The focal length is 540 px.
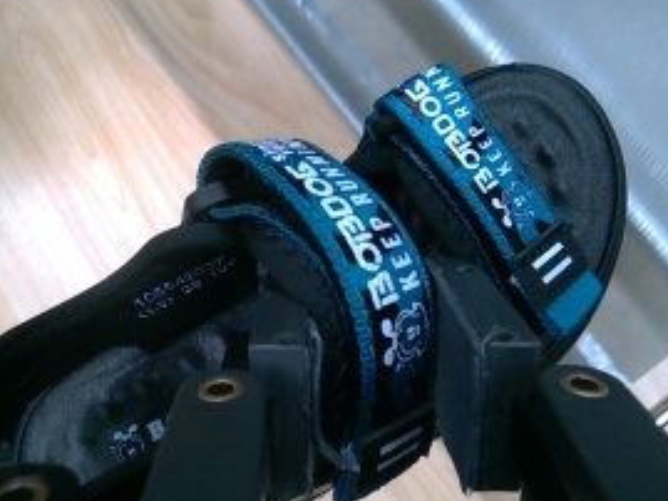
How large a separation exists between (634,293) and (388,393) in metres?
0.35

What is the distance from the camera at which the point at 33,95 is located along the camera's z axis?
41.0 cm

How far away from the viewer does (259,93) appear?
409 millimetres

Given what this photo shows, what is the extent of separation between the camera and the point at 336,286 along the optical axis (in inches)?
3.17

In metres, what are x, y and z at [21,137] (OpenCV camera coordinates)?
(-0.236, -0.085, 0.403)

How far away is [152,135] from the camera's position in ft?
1.32

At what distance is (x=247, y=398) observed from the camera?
0.07 meters

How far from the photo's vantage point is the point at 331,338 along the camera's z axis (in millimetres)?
83

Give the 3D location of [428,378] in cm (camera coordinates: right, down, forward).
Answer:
(1.5, 2.1, 8.8)

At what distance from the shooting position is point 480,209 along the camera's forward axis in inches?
3.77

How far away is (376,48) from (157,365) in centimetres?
37.1

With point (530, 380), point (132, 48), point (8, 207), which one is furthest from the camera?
point (132, 48)

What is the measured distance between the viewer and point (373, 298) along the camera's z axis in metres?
0.08

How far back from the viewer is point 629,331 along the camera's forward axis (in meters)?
0.36

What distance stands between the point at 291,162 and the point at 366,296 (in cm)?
2.5

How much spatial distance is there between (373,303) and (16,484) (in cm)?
5.0

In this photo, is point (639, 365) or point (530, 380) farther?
point (639, 365)

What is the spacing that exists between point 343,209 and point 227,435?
0.04 meters

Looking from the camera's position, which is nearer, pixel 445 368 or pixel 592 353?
pixel 445 368

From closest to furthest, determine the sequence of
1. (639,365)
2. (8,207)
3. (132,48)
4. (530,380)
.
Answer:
1. (530,380)
2. (639,365)
3. (8,207)
4. (132,48)

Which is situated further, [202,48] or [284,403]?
[202,48]

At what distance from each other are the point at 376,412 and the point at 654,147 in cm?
16.8

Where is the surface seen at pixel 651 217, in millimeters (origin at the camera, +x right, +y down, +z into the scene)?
(110, -12, 188)
